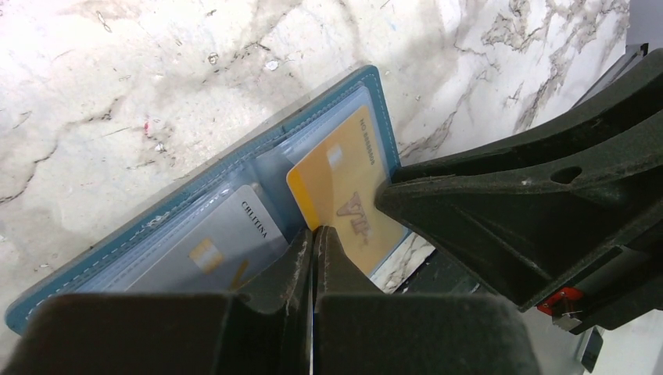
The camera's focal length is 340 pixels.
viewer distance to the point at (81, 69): 9.6 centimeters
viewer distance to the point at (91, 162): 10.2 centimeters
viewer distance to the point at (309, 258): 10.9 centimeters
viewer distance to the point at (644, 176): 10.8 centimeters
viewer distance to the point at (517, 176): 13.1 centimeters
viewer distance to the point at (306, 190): 14.0 centimeters
